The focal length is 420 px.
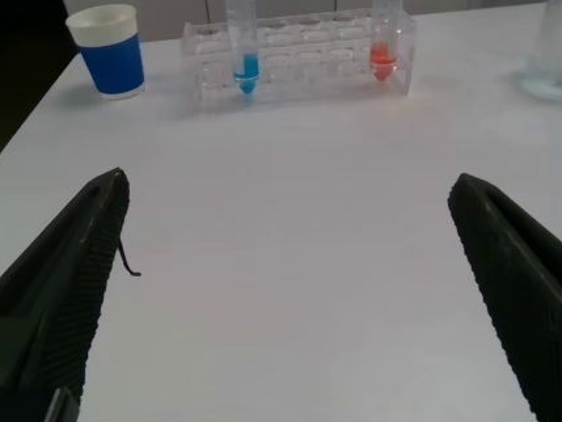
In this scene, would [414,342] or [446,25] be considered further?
[446,25]

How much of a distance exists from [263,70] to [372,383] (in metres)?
0.326

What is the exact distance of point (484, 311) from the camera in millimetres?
262

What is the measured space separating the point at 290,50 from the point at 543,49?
25.1 cm

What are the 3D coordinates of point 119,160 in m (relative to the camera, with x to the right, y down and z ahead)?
(-0.155, -0.049, 0.396)

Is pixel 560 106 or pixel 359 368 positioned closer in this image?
pixel 359 368

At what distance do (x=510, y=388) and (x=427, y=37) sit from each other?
1.592 ft

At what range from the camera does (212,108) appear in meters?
0.460

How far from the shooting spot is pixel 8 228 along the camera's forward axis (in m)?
0.332

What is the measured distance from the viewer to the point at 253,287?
0.921ft

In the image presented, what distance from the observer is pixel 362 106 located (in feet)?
1.475

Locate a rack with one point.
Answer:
[295,57]

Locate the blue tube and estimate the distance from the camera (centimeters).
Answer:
[245,45], 42.5 centimeters

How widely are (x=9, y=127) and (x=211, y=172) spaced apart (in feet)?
6.834

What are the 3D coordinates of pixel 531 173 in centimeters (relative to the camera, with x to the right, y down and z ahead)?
(20.3, -3.1, 35.8)

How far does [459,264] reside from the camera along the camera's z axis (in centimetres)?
29.0

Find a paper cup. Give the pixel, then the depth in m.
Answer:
(110,51), 0.448 m

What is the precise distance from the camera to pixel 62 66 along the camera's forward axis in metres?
2.487

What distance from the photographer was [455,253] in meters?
0.297

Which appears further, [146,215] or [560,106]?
[560,106]
